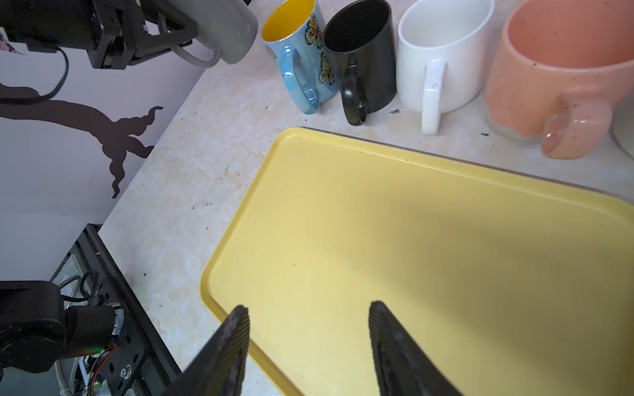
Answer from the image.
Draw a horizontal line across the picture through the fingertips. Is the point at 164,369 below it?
Yes.
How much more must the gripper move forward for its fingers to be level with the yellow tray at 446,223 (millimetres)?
120 mm more.
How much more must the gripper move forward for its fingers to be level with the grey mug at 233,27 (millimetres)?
277 mm more.
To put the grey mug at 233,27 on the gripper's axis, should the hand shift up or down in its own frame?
Move the gripper up.
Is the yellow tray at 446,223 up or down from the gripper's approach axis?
Shift down.
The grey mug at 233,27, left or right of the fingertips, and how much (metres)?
Probably 0.090 m left.
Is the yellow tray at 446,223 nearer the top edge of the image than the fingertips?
Yes.
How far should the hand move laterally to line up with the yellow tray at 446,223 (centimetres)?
Best guess: 14.1 cm right.
